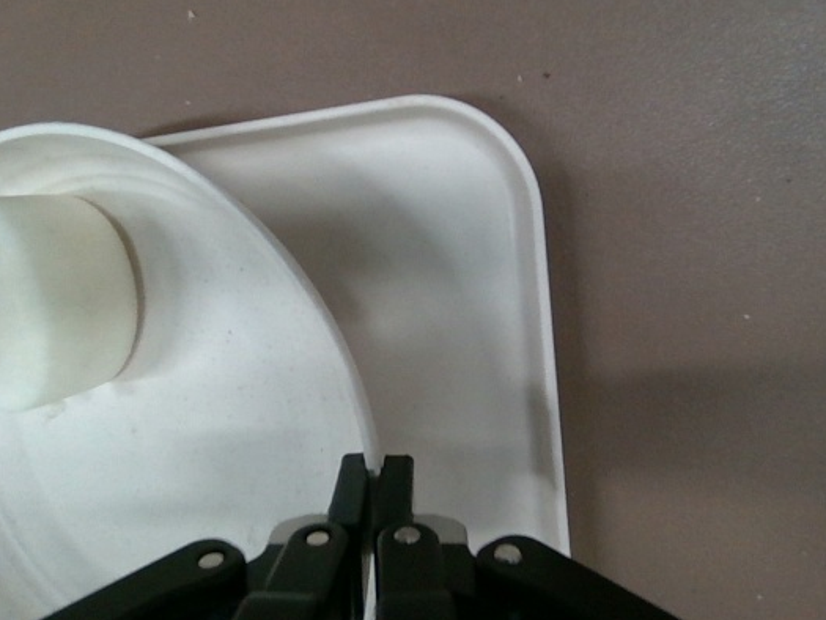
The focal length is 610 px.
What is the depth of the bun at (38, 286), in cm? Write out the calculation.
True size ≈ 6.8 cm
Edges: (14, 196), (69, 396)
Apparent size = sqrt((69 - 14)^2 + (396 - 196)^2) = 207 px
Distance = focal length * true size / apparent size = 610 * 6.8 / 207 = 20.0 cm
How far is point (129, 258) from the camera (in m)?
0.216
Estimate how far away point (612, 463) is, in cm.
18.3
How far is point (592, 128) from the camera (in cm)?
17.0
